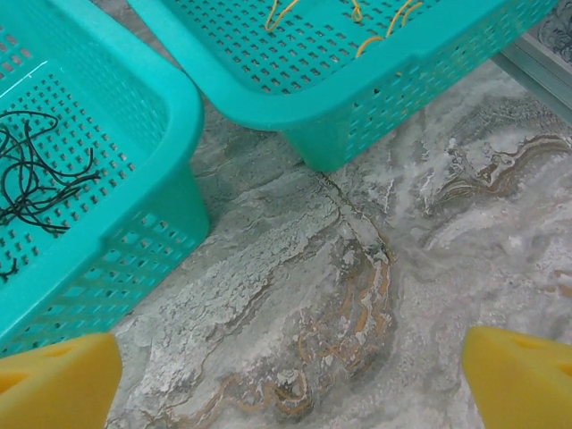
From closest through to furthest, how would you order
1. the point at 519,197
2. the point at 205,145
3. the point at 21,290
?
the point at 21,290 < the point at 519,197 < the point at 205,145

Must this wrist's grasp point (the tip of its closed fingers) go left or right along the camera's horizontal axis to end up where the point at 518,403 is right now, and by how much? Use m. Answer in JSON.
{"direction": "right", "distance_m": 0.048}

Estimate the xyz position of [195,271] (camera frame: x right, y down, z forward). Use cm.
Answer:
(-5.7, 3.5, 21.7)

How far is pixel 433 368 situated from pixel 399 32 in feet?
0.487

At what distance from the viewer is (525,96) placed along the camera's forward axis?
217 millimetres

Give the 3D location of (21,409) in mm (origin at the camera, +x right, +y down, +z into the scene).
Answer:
(-47, 35, 62)

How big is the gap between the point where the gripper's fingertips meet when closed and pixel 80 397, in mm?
50

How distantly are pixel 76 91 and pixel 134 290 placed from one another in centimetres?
22.5

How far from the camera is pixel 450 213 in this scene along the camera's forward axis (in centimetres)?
19.6

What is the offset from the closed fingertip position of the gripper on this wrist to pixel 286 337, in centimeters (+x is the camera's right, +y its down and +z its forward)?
(-0.1, 3.1, 9.5)

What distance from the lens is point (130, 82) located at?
0.163 meters

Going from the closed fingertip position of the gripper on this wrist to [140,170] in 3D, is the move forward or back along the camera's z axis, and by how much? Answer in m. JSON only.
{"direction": "forward", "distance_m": 0.027}

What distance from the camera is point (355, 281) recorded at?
0.193m

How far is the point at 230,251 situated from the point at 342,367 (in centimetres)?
9.3

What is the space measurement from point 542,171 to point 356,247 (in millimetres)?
112

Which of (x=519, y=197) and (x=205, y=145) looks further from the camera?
(x=205, y=145)

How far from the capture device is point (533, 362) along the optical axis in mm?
70

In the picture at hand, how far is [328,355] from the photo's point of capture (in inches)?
7.08

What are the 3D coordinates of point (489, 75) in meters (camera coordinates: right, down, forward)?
(0.133, -0.092, 0.227)

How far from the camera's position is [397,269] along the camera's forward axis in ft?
0.623

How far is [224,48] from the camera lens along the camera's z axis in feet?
0.964

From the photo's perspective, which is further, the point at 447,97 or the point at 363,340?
the point at 447,97

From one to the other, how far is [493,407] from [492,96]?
201 millimetres

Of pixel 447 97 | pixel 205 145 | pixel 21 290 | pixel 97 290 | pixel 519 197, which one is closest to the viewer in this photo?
pixel 21 290

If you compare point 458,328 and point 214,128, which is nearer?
point 458,328

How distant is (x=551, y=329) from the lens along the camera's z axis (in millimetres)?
162

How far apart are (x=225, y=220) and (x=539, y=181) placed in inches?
7.27
